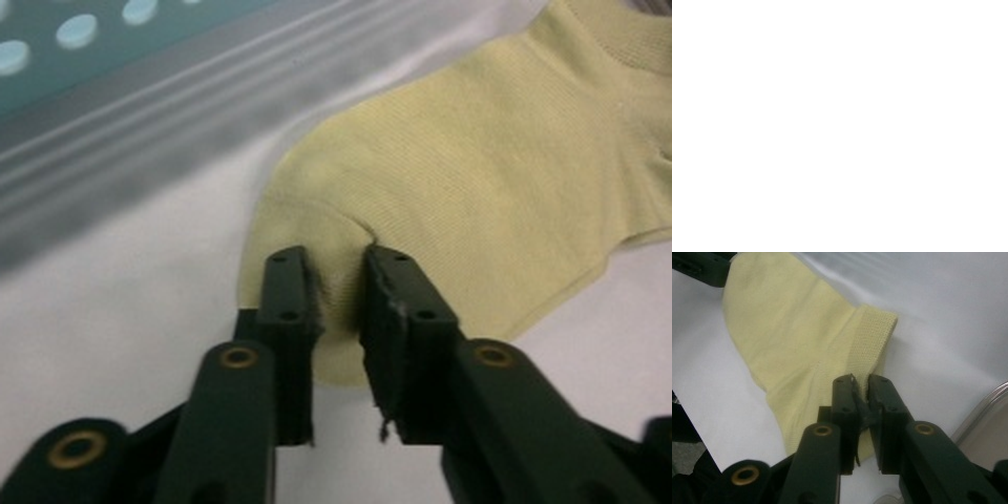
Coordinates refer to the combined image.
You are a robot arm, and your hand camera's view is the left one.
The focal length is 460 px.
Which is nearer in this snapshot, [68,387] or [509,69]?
[68,387]

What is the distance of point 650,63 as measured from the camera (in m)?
0.178

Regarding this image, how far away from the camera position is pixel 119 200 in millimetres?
108

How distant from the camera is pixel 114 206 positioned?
0.107 metres

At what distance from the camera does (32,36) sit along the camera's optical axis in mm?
83

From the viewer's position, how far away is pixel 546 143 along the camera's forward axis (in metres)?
0.142

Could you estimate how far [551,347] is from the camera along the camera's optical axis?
5.35 inches

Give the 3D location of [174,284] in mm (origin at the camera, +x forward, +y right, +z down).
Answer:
(109, -39, 8)

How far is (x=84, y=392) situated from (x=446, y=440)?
3.01 inches

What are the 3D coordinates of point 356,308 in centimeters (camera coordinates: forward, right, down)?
(9.9, 0.4, 1.2)

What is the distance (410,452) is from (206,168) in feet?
0.303

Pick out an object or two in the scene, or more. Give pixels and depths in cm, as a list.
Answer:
- yellow sock (530,158): 13.8 cm

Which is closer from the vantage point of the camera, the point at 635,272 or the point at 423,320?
the point at 423,320

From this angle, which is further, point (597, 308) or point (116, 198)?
point (597, 308)

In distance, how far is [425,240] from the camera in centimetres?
11.2

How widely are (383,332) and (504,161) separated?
0.076 m

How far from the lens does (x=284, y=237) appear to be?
10.0cm

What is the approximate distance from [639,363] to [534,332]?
0.180 ft
